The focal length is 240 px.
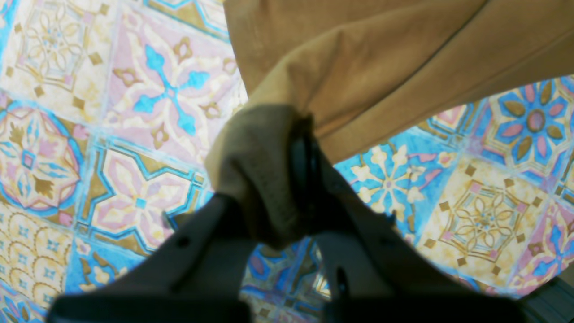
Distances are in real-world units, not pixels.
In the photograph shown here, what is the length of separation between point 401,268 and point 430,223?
7.02 inches

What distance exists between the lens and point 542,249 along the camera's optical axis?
212 millimetres

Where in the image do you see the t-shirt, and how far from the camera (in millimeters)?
(372, 67), 166 millimeters

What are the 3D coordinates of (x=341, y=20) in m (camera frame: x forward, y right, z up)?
(0.161, 0.033, 0.095)

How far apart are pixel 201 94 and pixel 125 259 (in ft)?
0.51

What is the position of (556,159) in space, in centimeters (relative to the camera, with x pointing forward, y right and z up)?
(19.7, 21.9, 0.3)

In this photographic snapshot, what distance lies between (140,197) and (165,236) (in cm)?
3.8

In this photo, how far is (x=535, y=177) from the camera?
20.0cm

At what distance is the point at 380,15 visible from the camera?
6.27 inches

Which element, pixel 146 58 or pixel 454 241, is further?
pixel 454 241

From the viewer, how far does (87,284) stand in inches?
8.28

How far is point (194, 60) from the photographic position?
0.18m

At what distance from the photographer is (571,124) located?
19.2 centimetres

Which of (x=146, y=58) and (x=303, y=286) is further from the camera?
(x=303, y=286)

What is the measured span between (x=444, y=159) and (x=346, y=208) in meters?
0.16

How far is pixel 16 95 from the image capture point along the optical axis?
179 millimetres

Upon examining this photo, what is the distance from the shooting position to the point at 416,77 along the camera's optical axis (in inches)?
6.66
